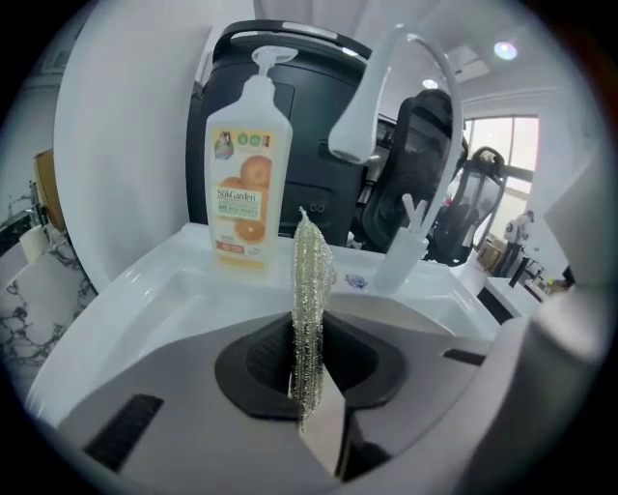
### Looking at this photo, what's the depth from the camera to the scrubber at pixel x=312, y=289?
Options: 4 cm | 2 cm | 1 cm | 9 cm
9 cm

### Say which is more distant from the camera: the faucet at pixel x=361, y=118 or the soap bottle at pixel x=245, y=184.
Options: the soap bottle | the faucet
the soap bottle

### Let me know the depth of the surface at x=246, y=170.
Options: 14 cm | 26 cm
14 cm

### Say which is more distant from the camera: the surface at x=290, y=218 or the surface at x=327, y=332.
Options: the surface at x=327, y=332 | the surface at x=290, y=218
the surface at x=290, y=218

